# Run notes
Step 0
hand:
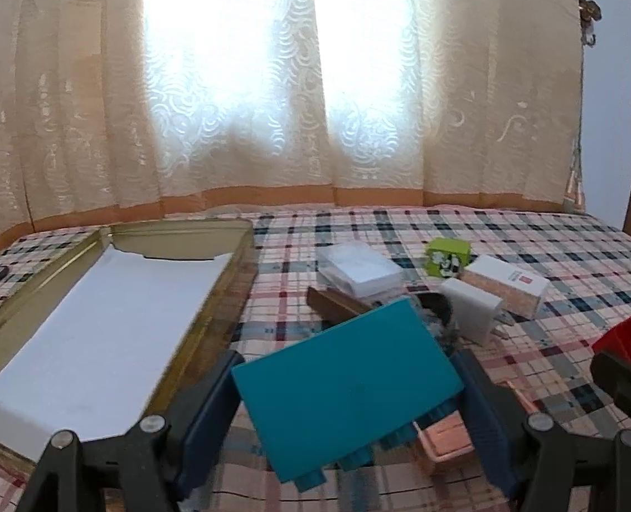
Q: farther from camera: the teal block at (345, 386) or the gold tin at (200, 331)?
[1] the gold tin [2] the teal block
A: [1] the gold tin
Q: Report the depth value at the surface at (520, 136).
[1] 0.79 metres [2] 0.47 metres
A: [2] 0.47 metres
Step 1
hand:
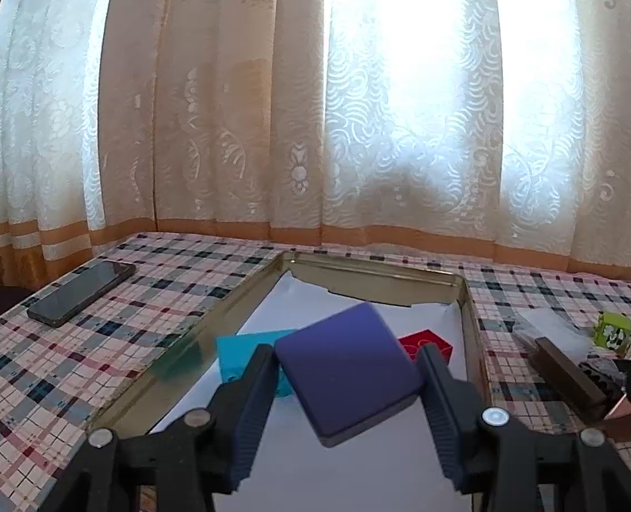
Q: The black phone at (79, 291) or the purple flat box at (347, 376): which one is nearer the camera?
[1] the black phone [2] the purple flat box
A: [2] the purple flat box
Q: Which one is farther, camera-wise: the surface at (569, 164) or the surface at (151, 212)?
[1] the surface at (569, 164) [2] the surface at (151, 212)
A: [2] the surface at (151, 212)
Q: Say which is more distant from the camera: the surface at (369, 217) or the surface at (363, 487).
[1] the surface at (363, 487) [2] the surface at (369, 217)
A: [2] the surface at (369, 217)
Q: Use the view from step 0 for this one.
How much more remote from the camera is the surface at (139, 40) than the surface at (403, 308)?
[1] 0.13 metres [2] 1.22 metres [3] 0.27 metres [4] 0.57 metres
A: [3] 0.27 metres
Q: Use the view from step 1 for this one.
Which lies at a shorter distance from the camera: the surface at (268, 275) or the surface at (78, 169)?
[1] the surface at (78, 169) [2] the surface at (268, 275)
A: [2] the surface at (268, 275)
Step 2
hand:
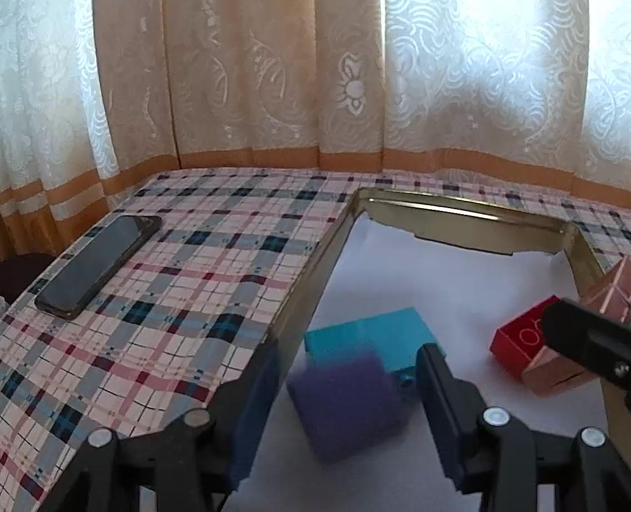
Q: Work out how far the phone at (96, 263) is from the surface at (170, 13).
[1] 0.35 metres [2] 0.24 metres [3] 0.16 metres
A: [1] 0.35 metres
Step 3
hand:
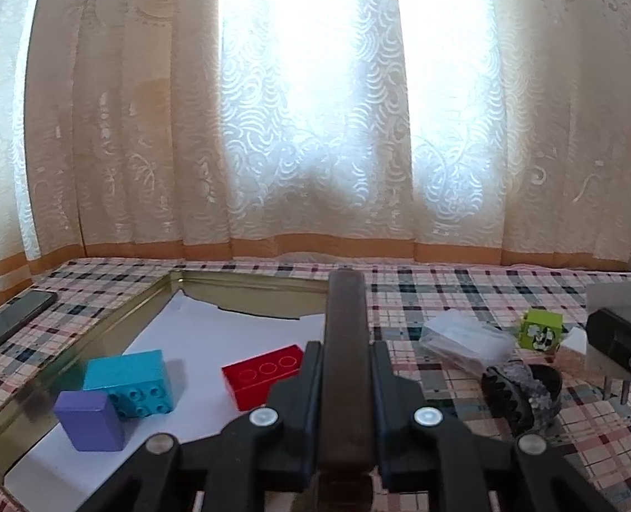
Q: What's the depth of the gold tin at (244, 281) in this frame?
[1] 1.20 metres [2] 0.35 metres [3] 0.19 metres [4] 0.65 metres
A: [2] 0.35 metres
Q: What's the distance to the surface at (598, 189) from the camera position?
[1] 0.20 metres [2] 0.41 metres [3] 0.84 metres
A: [2] 0.41 metres
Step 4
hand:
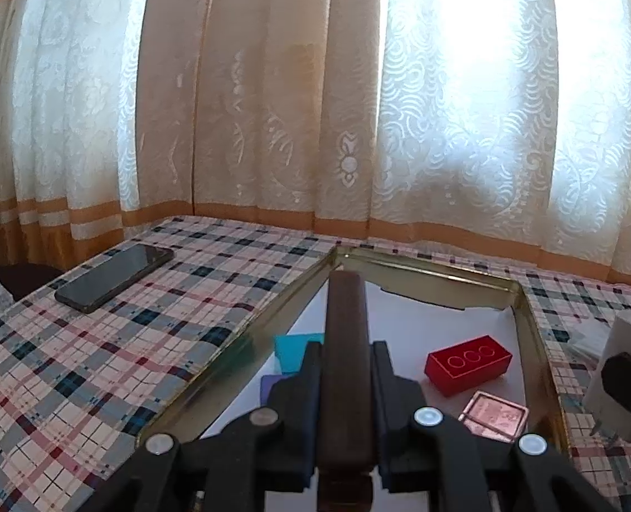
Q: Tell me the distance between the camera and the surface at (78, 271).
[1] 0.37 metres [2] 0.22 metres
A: [1] 0.37 metres
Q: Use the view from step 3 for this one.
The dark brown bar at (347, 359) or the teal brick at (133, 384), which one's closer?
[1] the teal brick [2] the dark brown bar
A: [2] the dark brown bar
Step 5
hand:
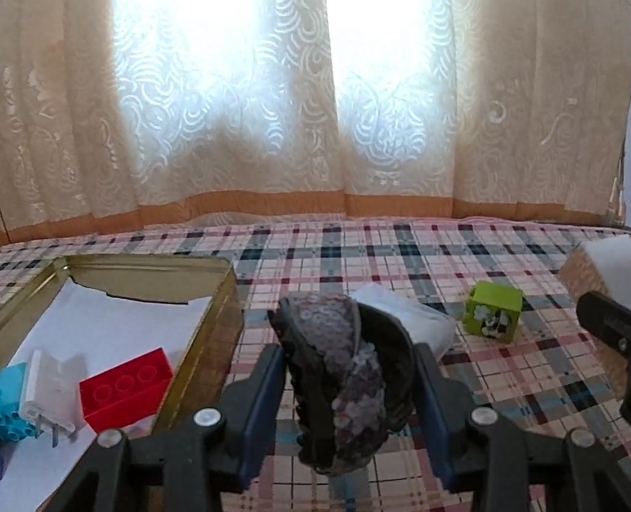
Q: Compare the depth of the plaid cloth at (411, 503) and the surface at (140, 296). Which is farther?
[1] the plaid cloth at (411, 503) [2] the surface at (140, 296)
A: [2] the surface at (140, 296)
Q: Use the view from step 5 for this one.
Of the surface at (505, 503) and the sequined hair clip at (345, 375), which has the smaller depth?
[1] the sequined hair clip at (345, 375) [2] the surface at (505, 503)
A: [2] the surface at (505, 503)
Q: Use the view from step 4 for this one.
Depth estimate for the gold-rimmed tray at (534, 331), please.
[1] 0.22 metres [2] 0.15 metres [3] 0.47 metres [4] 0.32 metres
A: [1] 0.22 metres
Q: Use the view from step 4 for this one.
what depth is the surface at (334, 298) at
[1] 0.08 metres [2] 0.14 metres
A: [2] 0.14 metres
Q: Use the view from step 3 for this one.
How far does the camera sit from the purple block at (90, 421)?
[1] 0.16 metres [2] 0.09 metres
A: [1] 0.16 metres
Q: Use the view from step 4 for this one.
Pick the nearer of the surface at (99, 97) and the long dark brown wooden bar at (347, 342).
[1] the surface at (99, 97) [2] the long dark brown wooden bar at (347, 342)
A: [2] the long dark brown wooden bar at (347, 342)
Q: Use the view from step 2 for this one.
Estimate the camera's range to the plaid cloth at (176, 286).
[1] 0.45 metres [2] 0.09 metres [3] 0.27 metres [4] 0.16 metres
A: [3] 0.27 metres
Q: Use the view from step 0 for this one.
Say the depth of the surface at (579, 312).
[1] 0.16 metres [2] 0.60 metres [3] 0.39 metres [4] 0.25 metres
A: [4] 0.25 metres
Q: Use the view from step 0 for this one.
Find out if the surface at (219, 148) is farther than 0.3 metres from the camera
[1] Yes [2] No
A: [1] Yes
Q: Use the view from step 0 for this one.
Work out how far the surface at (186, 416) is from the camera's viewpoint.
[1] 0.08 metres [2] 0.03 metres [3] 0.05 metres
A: [1] 0.08 metres
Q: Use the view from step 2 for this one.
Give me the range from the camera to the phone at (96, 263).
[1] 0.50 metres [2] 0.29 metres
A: [2] 0.29 metres
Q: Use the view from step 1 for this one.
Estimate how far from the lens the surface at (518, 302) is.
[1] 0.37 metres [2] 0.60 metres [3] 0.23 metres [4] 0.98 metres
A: [1] 0.37 metres
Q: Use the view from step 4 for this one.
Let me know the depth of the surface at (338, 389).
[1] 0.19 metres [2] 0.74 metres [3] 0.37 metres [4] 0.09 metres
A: [4] 0.09 metres
